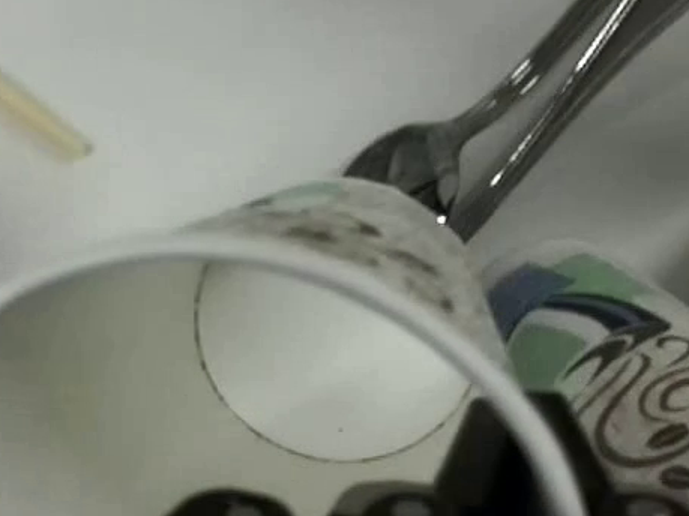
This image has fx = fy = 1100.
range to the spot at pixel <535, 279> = 299 mm
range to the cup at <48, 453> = 186 mm
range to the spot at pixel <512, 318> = 291 mm
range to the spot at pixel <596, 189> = 311 mm
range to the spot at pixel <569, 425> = 153 mm
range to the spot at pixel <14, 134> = 252 mm
